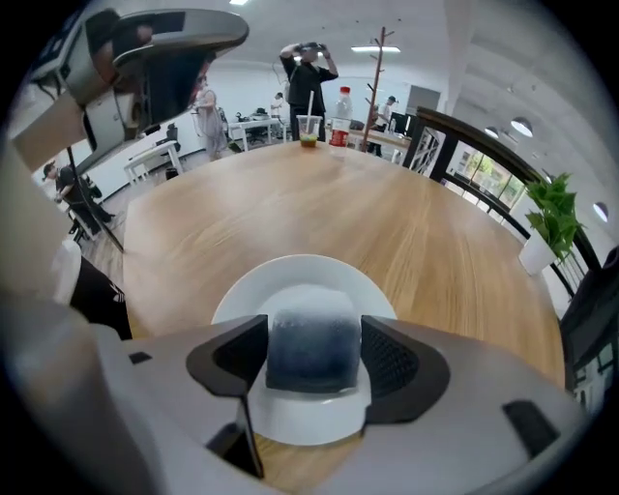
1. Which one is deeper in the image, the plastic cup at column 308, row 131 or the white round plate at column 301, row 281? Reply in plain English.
The plastic cup, I'd say.
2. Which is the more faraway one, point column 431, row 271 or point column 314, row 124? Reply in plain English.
My answer is point column 314, row 124.
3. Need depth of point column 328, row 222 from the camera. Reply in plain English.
Somewhere near 210 millimetres.
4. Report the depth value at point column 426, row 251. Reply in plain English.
Somewhere near 188 millimetres.
